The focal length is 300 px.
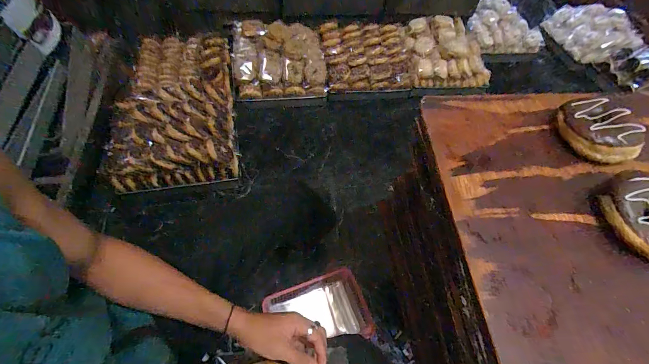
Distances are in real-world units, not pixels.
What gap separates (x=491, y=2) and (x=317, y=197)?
59.03 inches

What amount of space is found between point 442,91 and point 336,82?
1.837 ft

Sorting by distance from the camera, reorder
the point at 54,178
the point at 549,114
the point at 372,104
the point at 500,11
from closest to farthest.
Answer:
the point at 549,114, the point at 54,178, the point at 372,104, the point at 500,11

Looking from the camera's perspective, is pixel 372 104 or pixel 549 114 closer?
pixel 549 114

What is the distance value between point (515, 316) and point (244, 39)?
57.21 inches

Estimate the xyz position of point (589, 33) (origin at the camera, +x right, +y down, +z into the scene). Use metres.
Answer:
(1.545, -0.867, 1.753)

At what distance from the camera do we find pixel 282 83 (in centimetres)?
131.9

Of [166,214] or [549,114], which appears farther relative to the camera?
[166,214]

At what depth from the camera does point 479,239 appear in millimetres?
350

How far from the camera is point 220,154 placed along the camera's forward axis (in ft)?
3.304

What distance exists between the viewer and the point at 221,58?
4.261 feet

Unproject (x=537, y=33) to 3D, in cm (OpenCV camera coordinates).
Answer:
(115.5, -80.7, 163.1)

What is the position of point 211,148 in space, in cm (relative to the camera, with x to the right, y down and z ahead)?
(-37.4, -11.1, 99.8)

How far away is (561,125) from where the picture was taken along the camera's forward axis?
16.84 inches

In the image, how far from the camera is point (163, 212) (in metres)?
1.083

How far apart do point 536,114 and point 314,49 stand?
1.110 metres

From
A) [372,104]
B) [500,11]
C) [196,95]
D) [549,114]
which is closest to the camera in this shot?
[549,114]

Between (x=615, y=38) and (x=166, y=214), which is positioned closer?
(x=166, y=214)

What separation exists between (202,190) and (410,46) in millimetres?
1200

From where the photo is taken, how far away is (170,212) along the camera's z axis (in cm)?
108.6

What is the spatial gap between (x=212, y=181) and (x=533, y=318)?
38.49 inches

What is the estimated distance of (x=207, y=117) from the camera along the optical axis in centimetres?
106.7

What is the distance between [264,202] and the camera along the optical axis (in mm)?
1119
